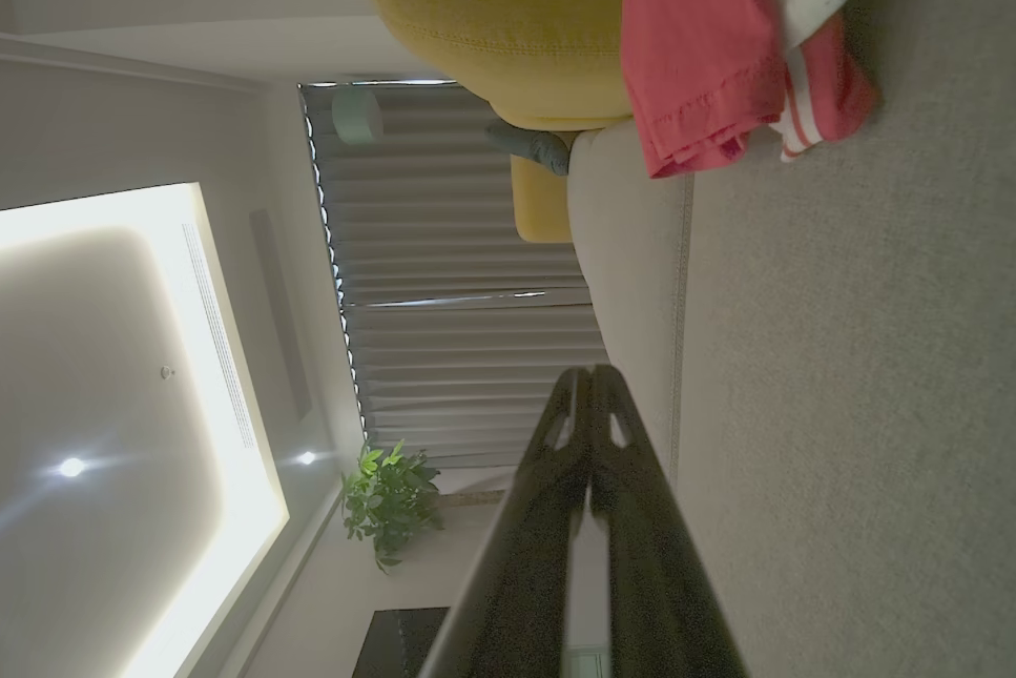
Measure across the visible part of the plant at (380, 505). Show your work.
Real span: about 71.4 cm
Opposite edges: (348, 533), (428, 466)
Span in pixels = sqrt((428 - 348)^2 + (533 - 466)^2) = 104 px
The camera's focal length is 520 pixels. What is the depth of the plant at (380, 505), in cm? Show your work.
Distance = focal length * real span / span in pixels = 520 * 71.4 / 104 = 357.0 cm
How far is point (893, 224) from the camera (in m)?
0.162
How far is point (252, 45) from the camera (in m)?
2.044
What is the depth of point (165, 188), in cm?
248.6
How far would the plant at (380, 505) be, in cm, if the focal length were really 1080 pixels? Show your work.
Distance = focal length * real span / span in pixels = 1080 * 71.4 / 104 = 741.5 cm
